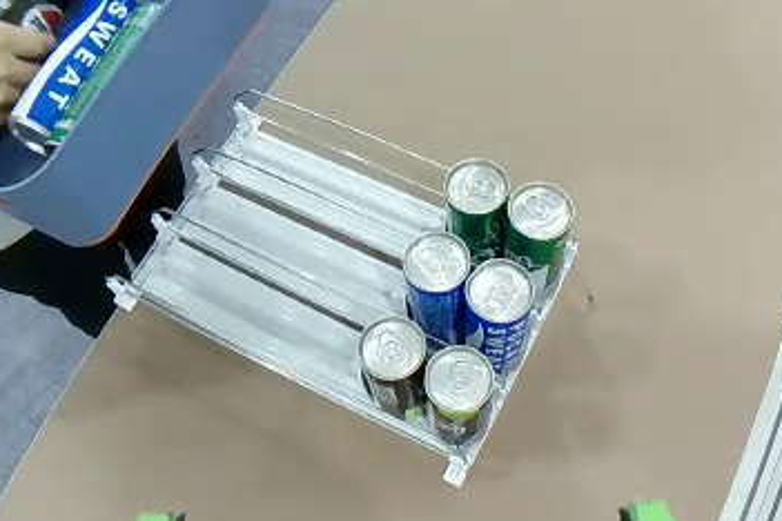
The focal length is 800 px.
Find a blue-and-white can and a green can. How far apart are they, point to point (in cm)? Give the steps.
Blue-and-white can: at (43, 101), depth ≈ 53.1 cm
Green can: at (475, 183), depth ≈ 63.1 cm
Difference across the image ≈ 32.2 cm
Depth difference = 63.1 - 53.1 = 10.0 cm
Distance = √(difference across the image² + depth difference²) = √(32.2² + 10.0²) = 33.7 cm
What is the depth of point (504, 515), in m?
0.658
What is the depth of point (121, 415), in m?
0.716
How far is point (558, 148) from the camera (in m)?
0.804
